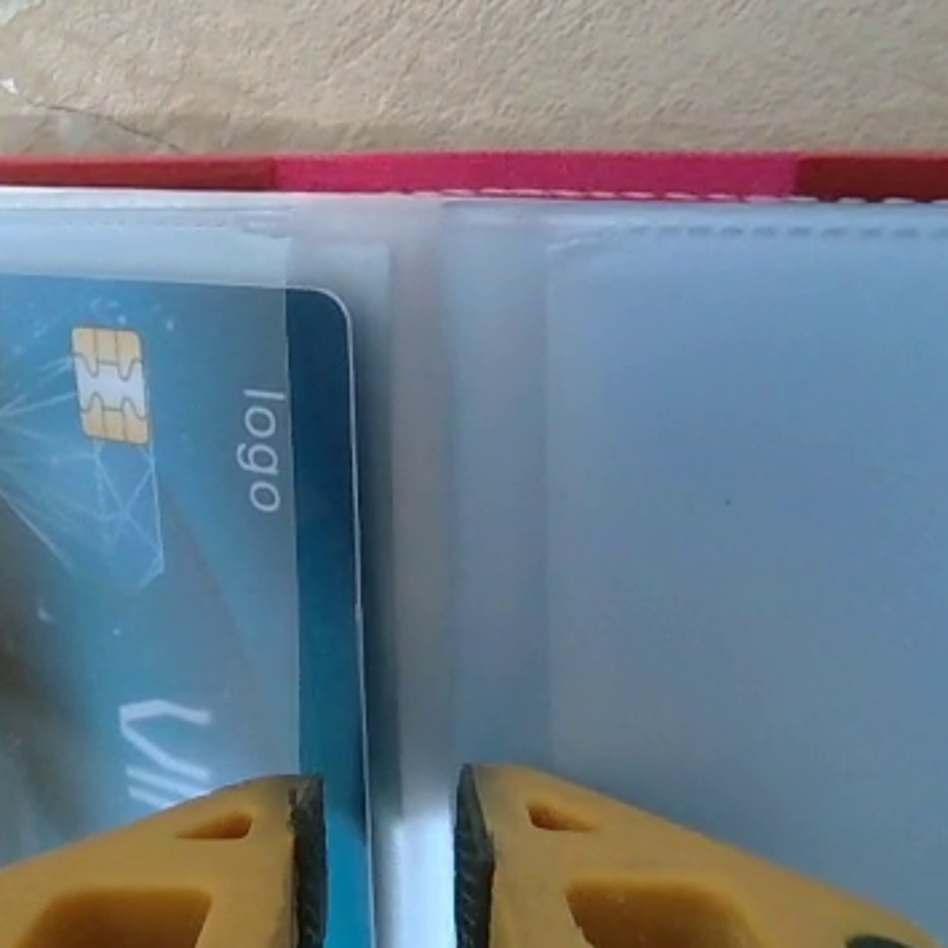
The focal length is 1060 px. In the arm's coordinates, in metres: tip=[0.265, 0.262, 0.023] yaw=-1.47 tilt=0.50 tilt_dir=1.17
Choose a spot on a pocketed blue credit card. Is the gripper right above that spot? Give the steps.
Pocketed blue credit card: pixel (134, 444)
Spot straight below the gripper: (425, 778)
Offset right in the picture: about -0.028 m
Offset up in the picture: about 0.031 m
Picture right, in the arm's axes = (cos(yaw), sin(yaw)) = (cos(-1.47), sin(-1.47)) = (0.101, -0.995)
Picture up, in the arm's axes = (-sin(yaw), cos(yaw)) = (0.995, 0.101)
Move = offset right * picture right + offset up * picture up = -0.028 * (0.101, -0.995) + 0.031 * (0.995, 0.101) = (0.028, 0.031) m
Target = tip + move = (0.265, 0.262) + (0.028, 0.031) = (0.293, 0.293) m
Distance to move = sqrt(0.028^2 + 0.031^2) = 0.042 m
Lined up (within 0.02 m)? 0.042 >= 0.02, so no
